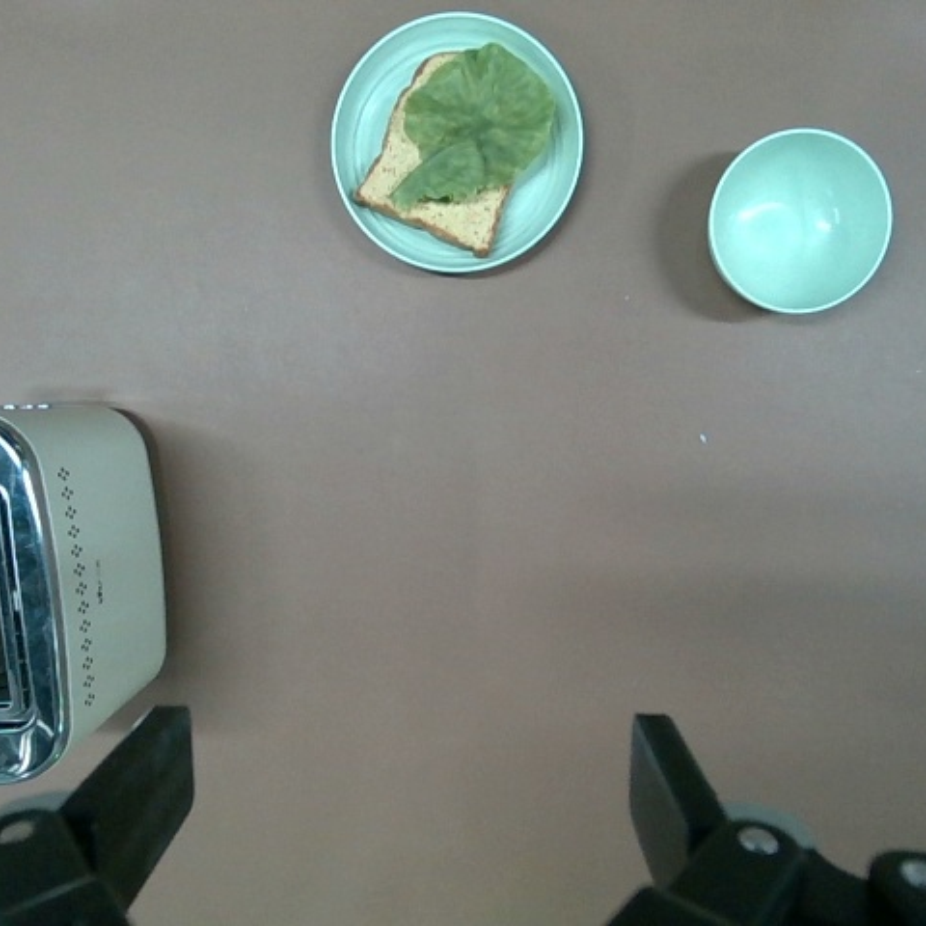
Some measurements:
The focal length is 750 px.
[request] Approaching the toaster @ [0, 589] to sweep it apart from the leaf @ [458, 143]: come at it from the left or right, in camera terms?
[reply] Right.
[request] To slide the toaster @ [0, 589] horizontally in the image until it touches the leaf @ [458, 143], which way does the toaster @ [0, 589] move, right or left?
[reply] Right.
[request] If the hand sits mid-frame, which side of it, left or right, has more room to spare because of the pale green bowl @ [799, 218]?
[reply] Left.
